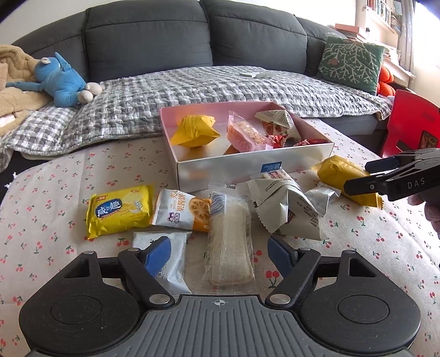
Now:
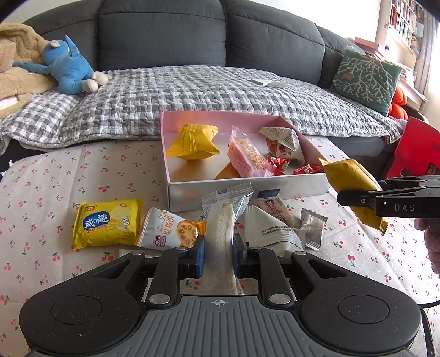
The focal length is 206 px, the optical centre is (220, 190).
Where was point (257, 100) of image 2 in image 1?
[248, 90]
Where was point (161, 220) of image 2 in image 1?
[173, 199]
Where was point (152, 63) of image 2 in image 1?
[142, 71]
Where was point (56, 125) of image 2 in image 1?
[57, 135]
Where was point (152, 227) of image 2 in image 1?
[165, 205]
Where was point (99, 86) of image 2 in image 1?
[94, 95]
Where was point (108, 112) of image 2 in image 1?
[107, 115]
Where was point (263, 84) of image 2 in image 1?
[252, 76]
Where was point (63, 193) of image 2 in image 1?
[71, 192]
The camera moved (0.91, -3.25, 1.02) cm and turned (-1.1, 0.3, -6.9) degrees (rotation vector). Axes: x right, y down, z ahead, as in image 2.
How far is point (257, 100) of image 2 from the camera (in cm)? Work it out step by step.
Same point in image 1: (248, 90)
Lens distortion: too large to triangulate
Estimated depth ≈ 43.8 cm
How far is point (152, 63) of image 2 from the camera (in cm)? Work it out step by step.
Same point in image 1: (142, 71)
Lens distortion: too large to triangulate
Estimated depth ≈ 67.0 cm
